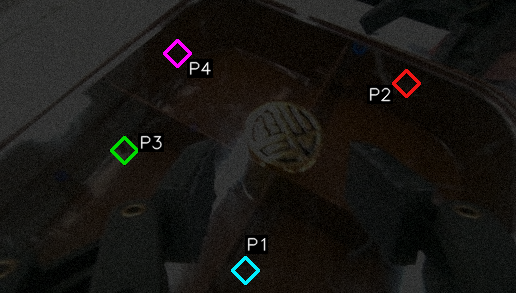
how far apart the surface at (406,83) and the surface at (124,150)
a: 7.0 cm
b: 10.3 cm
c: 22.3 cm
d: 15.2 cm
c
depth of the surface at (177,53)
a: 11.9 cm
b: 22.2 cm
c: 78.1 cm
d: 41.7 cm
b
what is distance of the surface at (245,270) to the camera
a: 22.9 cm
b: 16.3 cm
b
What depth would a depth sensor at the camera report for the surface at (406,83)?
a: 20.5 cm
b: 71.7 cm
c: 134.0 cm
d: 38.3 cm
a
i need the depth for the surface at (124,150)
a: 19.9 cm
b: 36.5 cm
a
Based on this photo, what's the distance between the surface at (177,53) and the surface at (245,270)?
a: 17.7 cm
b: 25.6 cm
a
